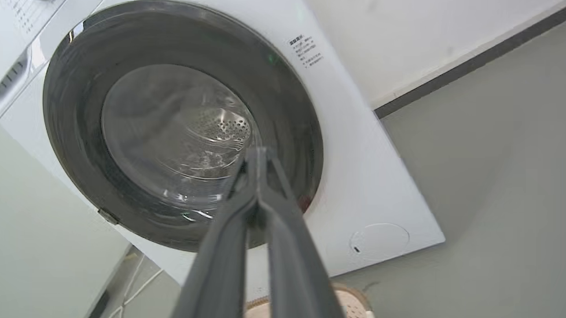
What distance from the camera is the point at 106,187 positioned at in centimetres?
53.6

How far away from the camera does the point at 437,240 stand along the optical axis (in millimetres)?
601

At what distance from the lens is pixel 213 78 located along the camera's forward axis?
0.429 metres

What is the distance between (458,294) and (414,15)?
30.73 inches

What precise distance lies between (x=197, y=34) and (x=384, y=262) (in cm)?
60.5

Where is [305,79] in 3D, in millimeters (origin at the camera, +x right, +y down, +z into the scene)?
(31, -118, 419)

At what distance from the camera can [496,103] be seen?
2.708ft

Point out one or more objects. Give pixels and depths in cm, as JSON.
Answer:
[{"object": "white washing machine", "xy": [364, 167], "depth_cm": 50.4}]

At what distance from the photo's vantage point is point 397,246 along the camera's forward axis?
2.004ft

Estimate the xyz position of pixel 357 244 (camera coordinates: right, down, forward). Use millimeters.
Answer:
(150, 174, 612)

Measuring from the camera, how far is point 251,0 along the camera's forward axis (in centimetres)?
36.2

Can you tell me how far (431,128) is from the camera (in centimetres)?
90.4

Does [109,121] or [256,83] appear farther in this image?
[109,121]

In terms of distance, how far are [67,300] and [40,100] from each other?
3.201 ft

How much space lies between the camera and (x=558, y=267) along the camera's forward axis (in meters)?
0.494

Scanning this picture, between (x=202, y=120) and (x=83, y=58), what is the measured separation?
0.688 feet

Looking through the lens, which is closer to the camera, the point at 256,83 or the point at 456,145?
the point at 256,83

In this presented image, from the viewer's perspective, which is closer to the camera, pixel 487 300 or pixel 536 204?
pixel 487 300
